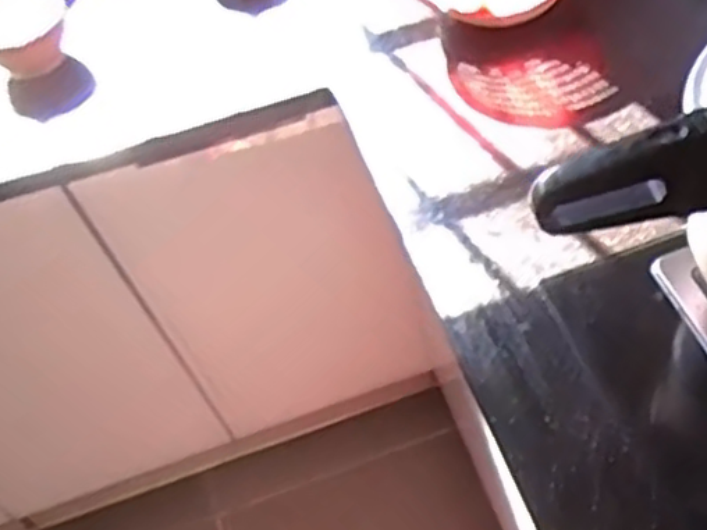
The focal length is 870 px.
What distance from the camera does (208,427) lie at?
1788 millimetres

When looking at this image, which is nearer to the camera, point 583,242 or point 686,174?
point 686,174

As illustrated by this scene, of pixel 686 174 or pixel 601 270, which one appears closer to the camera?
pixel 686 174

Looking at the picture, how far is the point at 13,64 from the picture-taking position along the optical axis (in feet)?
4.463

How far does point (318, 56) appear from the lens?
1.288 meters

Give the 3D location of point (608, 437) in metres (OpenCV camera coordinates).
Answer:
(0.232, 0.157, 0.758)

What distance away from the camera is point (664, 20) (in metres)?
1.326

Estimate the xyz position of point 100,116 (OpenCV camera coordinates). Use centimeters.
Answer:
(-31.6, -18.9, 127.3)

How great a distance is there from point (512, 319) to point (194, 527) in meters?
1.131

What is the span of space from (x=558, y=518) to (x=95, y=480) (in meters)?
1.248

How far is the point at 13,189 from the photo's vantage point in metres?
1.201

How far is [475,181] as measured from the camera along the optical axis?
105.9 cm

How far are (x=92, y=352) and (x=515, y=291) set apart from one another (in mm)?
957

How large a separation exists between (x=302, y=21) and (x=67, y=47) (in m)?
0.315

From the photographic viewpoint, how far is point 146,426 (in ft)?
5.720

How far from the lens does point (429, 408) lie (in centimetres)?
175.2

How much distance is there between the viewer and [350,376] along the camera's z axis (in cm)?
180.4

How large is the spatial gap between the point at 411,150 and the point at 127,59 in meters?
0.434

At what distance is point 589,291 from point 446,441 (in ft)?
2.900

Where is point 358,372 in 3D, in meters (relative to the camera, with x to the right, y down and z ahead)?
(0.016, 0.221, 1.801)
